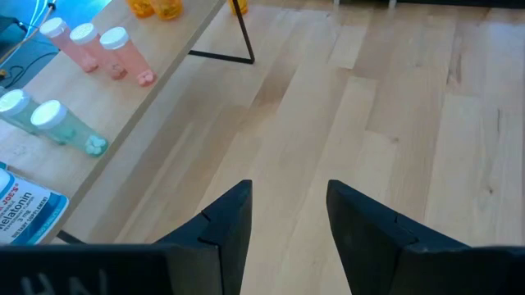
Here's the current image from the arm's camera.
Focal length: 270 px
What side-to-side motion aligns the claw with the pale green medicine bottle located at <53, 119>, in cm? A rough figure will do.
left: 19 centimeters
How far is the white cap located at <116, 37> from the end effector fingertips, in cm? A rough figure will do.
25 centimeters
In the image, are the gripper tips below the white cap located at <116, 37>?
yes
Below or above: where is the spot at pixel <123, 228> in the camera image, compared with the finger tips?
below
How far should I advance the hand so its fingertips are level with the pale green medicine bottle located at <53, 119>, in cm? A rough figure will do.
12 centimeters
